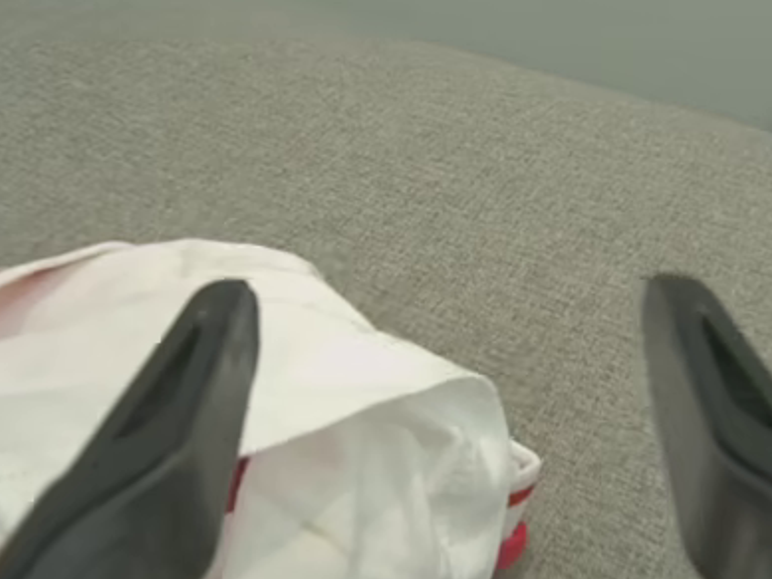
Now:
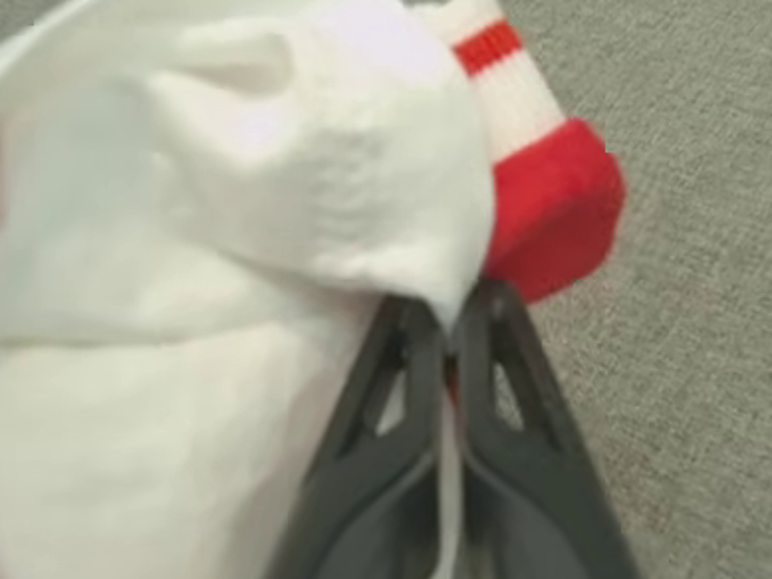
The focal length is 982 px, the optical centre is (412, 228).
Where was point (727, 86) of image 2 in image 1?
[571, 200]
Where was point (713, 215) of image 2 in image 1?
[564, 281]
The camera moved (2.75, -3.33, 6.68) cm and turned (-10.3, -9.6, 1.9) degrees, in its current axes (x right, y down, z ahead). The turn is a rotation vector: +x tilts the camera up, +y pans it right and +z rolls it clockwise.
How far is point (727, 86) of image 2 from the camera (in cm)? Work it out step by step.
Same point in image 1: (571, 200)
Lens distortion: small
Without the rotation = (571, 200) rotated by (10.3, 9.6, -1.9) degrees = (748, 6)
Disparity in y = 6 - 86 = -80 px
Pixels from centre = 6 - 228 = -222 px
Depth = (focal length * move down - pixels from centre * move ahead) / disparity = (982 * (-3.33) - (-222) * 6.68) / (-80) = (-3270.06 - (-1482.96)) / (-80) = -1787.1 / (-80) = 22.3 cm
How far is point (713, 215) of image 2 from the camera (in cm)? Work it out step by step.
Same point in image 1: (564, 281)
Lens distortion: small
Without the rotation = (564, 281) rotated by (10.3, 9.6, -1.9) degrees = (740, 94)
Disparity in y = 94 - 215 = -121 px
Pixels from centre = 94 - 228 = -134 px
Depth = (focal length * move down - pixels from centre * move ahead) / disparity = (982 * (-3.33) - (-134) * 6.68) / (-121) = (-3270.06 - (-895.12)) / (-121) = -2374.94 / (-121) = 19.6 cm
